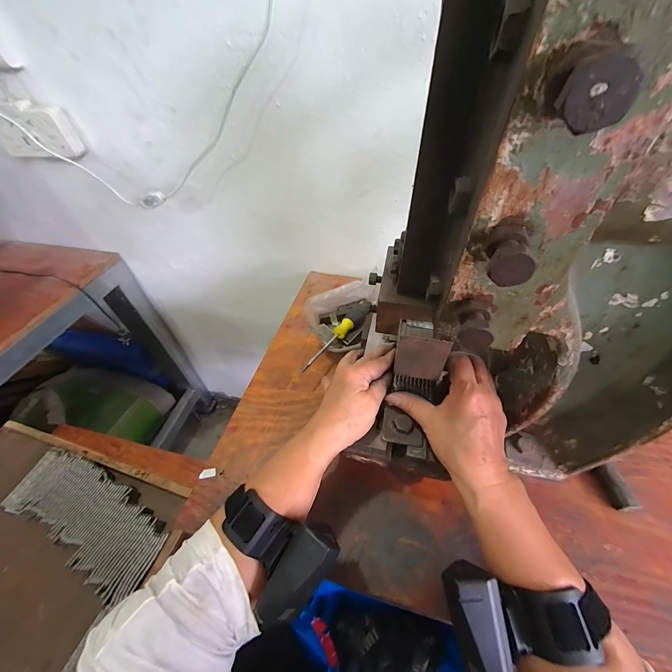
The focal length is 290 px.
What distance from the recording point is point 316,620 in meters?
0.563

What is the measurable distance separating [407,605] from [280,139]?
0.636 meters

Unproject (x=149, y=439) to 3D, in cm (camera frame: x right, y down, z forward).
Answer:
(-66.6, 36.9, 104.7)

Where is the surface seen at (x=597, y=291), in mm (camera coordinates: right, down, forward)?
(203, -34, 228)

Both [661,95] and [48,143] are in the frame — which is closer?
[661,95]

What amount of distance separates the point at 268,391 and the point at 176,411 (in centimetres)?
82.9

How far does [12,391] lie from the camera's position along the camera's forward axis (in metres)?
1.044

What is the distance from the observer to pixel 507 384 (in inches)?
12.09

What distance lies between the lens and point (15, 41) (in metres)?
0.449

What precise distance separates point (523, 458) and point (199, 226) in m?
0.713

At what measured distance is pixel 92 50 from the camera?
444mm

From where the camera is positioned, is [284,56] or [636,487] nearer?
[636,487]

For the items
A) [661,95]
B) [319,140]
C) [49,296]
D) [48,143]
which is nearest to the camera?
[661,95]

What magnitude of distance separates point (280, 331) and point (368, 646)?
2.412 feet

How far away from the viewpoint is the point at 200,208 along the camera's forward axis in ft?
1.973

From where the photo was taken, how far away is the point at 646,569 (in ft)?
0.957

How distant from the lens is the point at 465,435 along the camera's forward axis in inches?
9.56

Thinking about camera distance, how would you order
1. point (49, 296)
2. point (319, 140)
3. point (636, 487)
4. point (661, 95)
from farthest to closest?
point (49, 296), point (319, 140), point (636, 487), point (661, 95)

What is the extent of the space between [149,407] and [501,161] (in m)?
1.211

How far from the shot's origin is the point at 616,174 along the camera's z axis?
0.109 m

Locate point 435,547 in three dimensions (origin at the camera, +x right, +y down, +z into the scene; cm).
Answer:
(10.5, 22.2, 30.8)

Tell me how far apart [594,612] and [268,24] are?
64.6cm

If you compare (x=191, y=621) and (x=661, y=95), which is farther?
(x=191, y=621)
